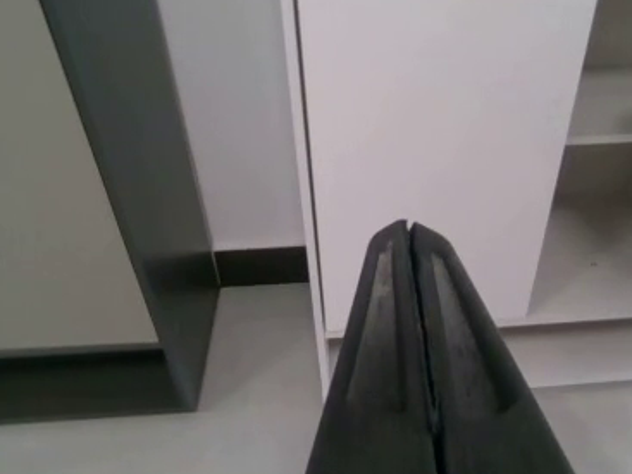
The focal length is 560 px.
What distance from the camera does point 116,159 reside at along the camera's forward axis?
0.550 meters

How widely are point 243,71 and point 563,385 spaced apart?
60.0 cm

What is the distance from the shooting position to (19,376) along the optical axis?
0.760m

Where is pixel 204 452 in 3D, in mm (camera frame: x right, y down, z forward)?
(-139, 268, 700)

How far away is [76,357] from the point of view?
2.501 feet

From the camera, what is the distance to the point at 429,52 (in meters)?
0.479

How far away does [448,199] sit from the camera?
559 millimetres

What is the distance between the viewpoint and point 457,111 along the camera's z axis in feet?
1.664

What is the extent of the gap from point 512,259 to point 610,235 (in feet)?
0.768

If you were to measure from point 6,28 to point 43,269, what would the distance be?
241 millimetres

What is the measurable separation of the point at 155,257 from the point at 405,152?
302mm

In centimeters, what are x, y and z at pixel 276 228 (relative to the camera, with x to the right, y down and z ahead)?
(-6.1, -1.4, 88.9)

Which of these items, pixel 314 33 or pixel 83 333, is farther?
pixel 83 333

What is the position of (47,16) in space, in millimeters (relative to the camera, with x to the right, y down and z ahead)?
(-207, -170, 459)

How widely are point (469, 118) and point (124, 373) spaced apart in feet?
1.771

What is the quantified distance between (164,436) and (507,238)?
49.0 cm

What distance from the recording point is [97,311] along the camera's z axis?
631 millimetres

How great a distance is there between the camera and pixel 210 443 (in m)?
0.711

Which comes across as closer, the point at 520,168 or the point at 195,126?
the point at 520,168

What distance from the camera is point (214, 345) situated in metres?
0.850
